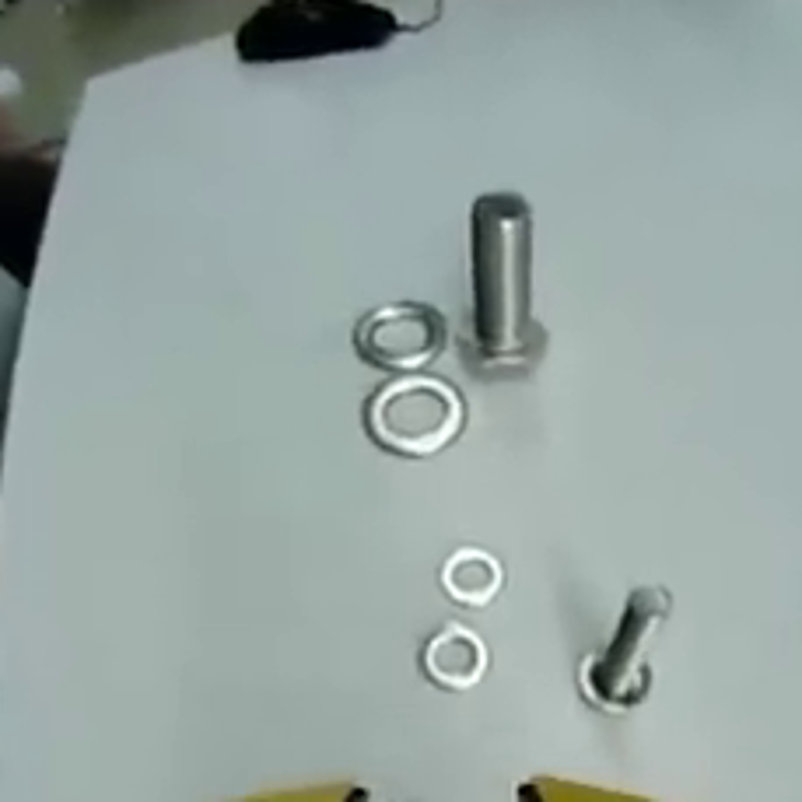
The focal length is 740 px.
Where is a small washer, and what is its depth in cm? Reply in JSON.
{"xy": [408, 386], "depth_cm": 26.7}
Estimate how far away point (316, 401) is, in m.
0.269
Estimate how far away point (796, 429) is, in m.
0.242
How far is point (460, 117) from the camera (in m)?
0.381
